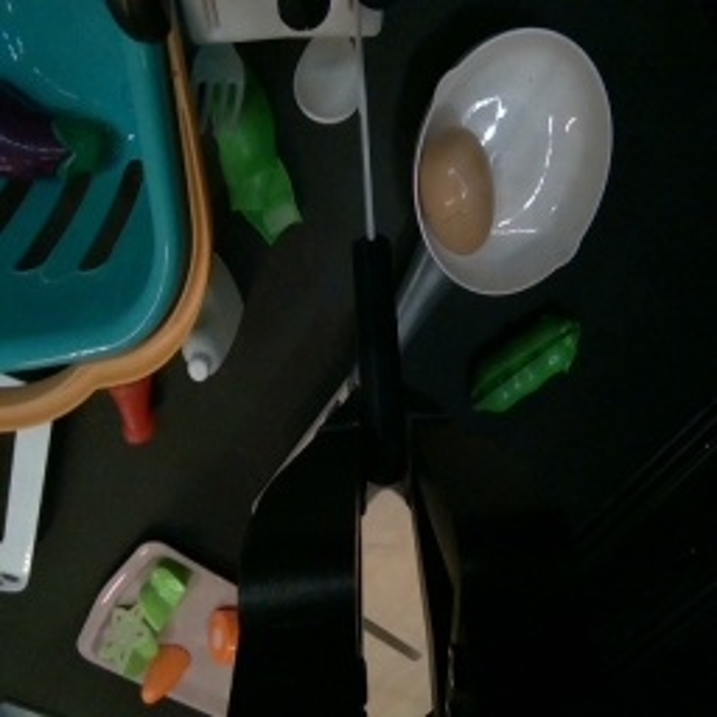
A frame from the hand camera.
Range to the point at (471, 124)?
0.254 metres
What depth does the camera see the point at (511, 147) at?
0.262 metres
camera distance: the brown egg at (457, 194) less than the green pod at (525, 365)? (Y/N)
Y
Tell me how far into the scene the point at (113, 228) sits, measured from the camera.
0.217 metres
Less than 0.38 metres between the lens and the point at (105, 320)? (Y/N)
Y
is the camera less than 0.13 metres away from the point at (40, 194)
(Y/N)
N
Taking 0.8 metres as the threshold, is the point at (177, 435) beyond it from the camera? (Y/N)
N
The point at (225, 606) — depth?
0.410 metres
